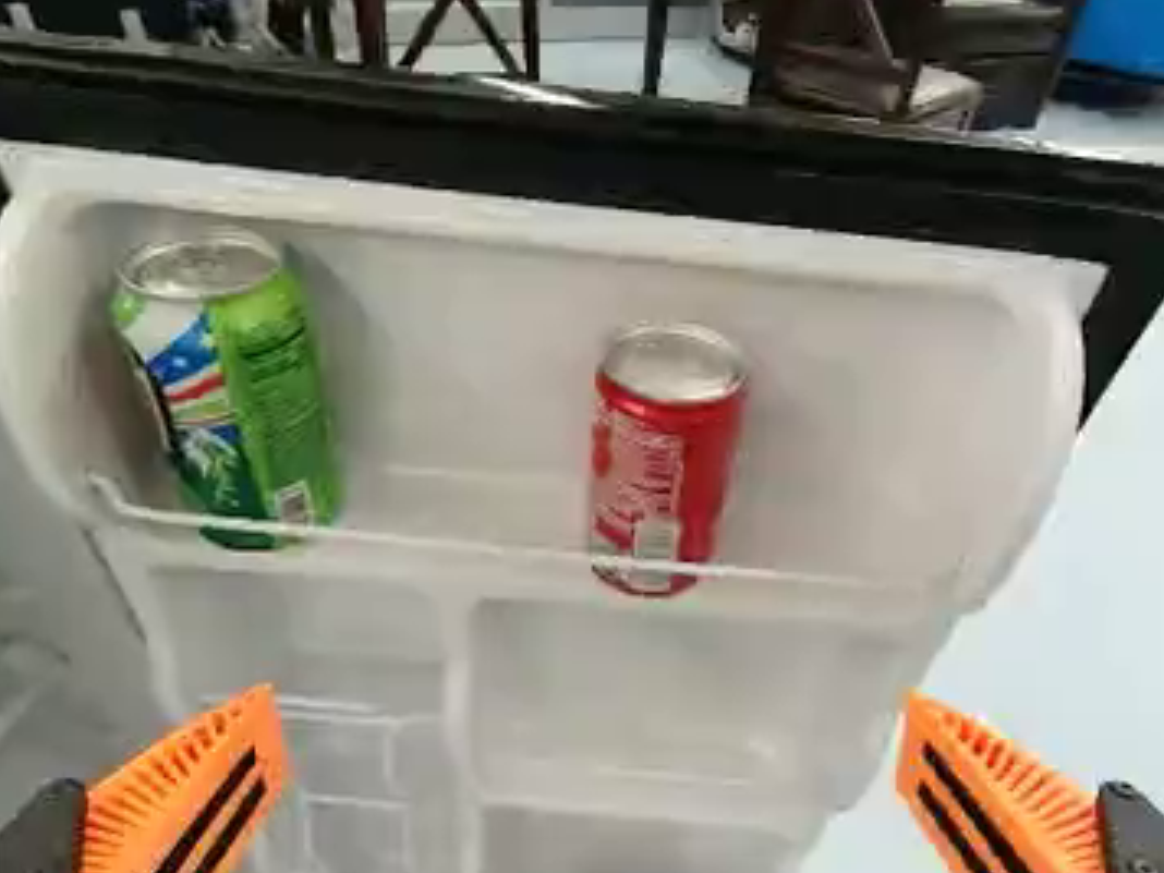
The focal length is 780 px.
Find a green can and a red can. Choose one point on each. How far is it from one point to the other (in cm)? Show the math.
Green can: at (246, 384), depth ~ 27.5 cm
Red can: at (665, 456), depth ~ 27.9 cm
Difference across the image ~ 15.0 cm
Depth difference = 27.9 - 27.5 = 0.4 cm
Straight-line distance = sqrt(difference across the image**2 + depth difference**2) = sqrt(15.0**2 + 0.4**2) = 15.0 cm
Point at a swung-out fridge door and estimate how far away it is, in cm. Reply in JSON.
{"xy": [652, 714], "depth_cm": 46.0}
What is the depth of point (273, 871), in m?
0.549
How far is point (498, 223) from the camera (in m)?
0.276
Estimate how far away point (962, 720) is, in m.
0.161
